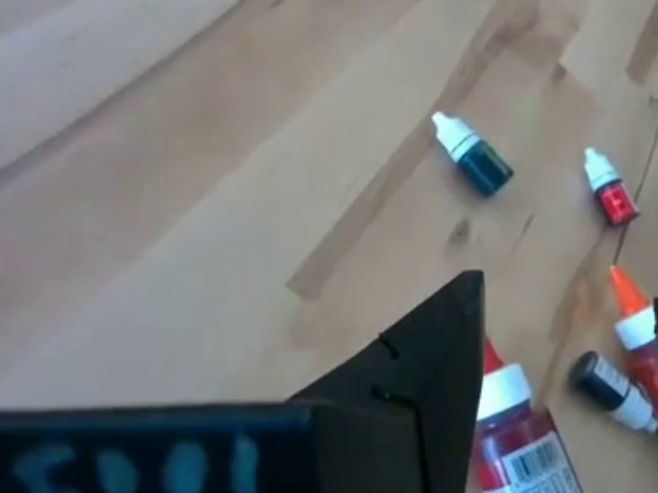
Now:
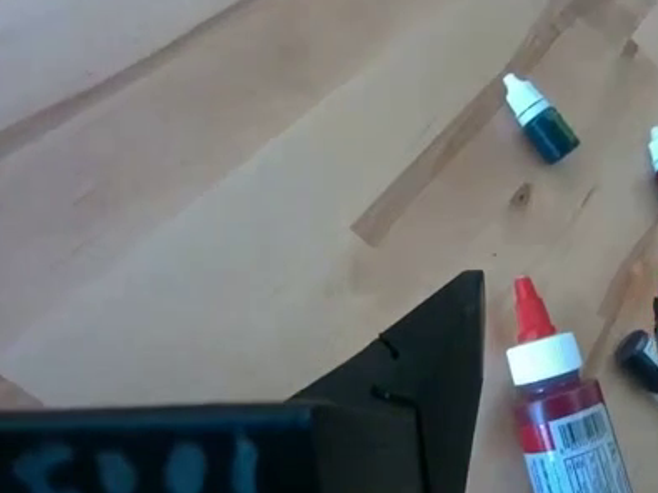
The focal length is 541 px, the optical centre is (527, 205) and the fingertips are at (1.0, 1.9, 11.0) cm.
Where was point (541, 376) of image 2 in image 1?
[492, 410]
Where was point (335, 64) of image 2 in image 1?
[257, 121]
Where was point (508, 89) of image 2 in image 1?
[438, 127]
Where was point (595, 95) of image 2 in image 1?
[526, 124]
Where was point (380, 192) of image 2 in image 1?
[314, 245]
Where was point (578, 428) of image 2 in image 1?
[531, 460]
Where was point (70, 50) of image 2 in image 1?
out of view
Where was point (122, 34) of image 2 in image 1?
[25, 114]
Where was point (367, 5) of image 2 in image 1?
[286, 59]
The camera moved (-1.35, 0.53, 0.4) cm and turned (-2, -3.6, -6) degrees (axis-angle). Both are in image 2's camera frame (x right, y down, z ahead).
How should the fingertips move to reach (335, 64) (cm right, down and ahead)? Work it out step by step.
Same point in image 1: (257, 121)
Lens distortion: small
Without the rotation = (257, 121) rotated by (2, 3.6, 6) degrees = (307, 79)
Parallax in x = 307 - 335 = -28 px
Pixels from centre = 307 - 527 = -220 px
Depth = (focal length × move right - pixels from centre × move ahead) / parallax = (541 × (-1.35) - (-220) × 0.4) / (-28) = (-730.35 - (-88)) / (-28) = -642.35 / (-28) = 22.9 cm
Right of the camera = (x - centre x) × depth / focal length = (335 - 527) × 22.9 / 541 = -8.1 cm
Down from the camera = (y - centre y) × depth / focal length = (64 - 205) × 22.9 / 541 = -6.0 cm
From the fingertips = (right, down, depth) - fingertips = (-8.1, -6.0, 22.9) - (1.0, 1.9, 11.0) = (-9.1, -7.9, 11.9) cm
Between the fingers? no
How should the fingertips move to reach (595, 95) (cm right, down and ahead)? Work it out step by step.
Same point in image 1: (526, 124)
Lens distortion: small
Without the rotation = (526, 124) rotated by (2, 3.6, 6) degrees = (570, 107)
Parallax in x = 570 - 595 = -25 px
Pixels from centre = 570 - 527 = 43 px
Depth = (focal length × move right - pixels from centre × move ahead) / parallax = (541 × (-1.35) - 43 × 0.4) / (-25) = (-730.35 - 17.2) / (-25) = -747.55 / (-25) = 29.9 cm
Right of the camera = (x - centre x) × depth / focal length = (595 - 527) × 29.9 / 541 = 3.8 cm
Down from the camera = (y - centre y) × depth / focal length = (95 - 205) × 29.9 / 541 = -6.1 cm
From the fingertips = (right, down, depth) - fingertips = (3.8, -6.1, 29.9) - (1.0, 1.9, 11.0) = (2.8, -8.0, 18.9) cm
Between the fingers? no
